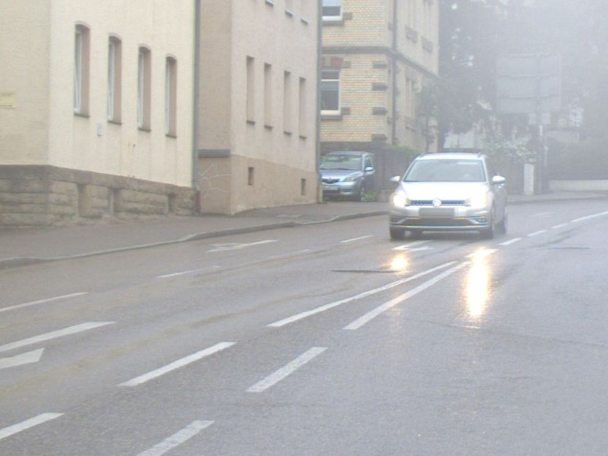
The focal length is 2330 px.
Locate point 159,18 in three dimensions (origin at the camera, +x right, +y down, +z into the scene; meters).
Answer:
(-2.77, -3.99, 44.54)

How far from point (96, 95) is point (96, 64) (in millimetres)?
526

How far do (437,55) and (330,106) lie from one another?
19.5 m

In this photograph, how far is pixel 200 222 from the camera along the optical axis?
145 feet

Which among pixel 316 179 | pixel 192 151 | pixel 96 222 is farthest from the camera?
pixel 316 179

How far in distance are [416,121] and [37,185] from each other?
37.7m

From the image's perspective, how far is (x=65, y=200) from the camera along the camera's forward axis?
128 feet

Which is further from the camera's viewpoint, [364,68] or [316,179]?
[364,68]

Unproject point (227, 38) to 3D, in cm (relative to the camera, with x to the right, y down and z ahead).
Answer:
(-172, -424, 5239)

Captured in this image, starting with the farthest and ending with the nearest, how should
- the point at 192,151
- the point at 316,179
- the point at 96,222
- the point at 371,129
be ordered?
the point at 371,129
the point at 316,179
the point at 192,151
the point at 96,222

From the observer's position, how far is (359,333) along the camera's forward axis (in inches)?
701

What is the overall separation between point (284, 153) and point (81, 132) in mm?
16379

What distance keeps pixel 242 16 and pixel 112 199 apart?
11994mm

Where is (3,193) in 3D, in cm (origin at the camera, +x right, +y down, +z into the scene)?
(-506, -58, 3928)

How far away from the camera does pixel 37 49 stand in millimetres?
39191

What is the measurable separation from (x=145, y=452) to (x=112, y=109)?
3047 cm

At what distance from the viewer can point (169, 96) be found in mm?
45479

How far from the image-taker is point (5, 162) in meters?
39.3

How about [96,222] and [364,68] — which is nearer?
[96,222]

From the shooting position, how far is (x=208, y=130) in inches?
1909

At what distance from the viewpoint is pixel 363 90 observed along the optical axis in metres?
74.4

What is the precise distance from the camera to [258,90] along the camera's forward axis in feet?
174
